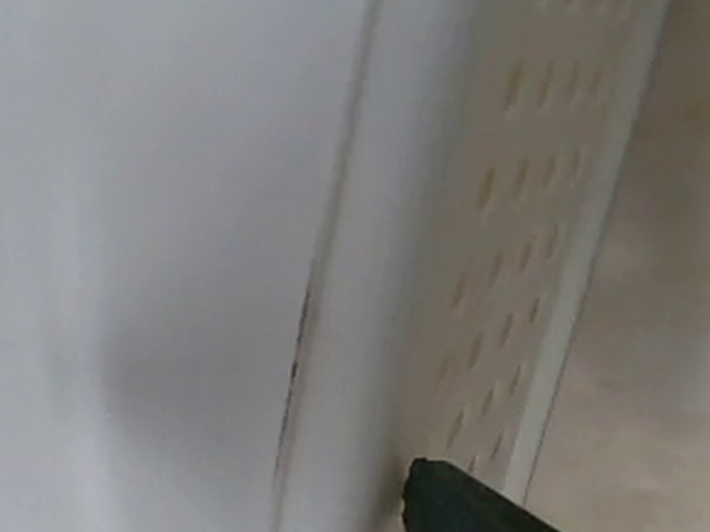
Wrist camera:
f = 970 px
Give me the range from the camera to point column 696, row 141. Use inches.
7.5 in

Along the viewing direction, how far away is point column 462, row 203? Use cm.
12.8 cm

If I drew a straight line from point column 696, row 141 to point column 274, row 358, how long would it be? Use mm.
100 mm

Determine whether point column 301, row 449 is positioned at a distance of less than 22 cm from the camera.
yes

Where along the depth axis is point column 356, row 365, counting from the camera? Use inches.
5.0 in

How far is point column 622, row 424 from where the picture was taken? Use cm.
20.4 cm

